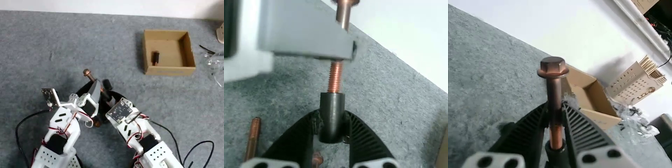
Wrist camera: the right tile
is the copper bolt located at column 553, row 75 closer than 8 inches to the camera yes
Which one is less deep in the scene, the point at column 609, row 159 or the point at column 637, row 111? the point at column 609, row 159
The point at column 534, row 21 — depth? Somewhere near 17.1 inches.
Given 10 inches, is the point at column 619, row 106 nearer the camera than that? no
